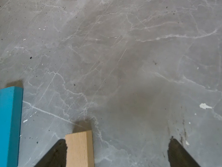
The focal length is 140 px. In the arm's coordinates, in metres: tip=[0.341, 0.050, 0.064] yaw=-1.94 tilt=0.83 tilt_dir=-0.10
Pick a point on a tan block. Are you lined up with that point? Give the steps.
Tan block: pixel (79, 158)
Spot straight below the gripper: (131, 137)
Gap right in the picture ~ -0.049 m
Gap up in the picture ~ -0.019 m
Picture right, in the arm's axes = (cos(yaw), sin(yaw)) = (cos(-1.94), sin(-1.94)) = (-0.361, -0.933)
Picture up, in the arm's axes = (-sin(yaw), cos(yaw)) = (0.933, -0.361)
Move = gap right * picture right + gap up * picture up = -0.049 * (-0.361, -0.933) + (-0.019) * (0.933, -0.361) = (0.000, 0.053) m
New position = tip + move = (0.341, 0.050) + (0.000, 0.053) = (0.341, 0.103) m
Distance to move = sqrt(0.000**2 + 0.053**2) = 0.053 m
Lined up (within 0.02 m)? 0.053 >= 0.02, so no
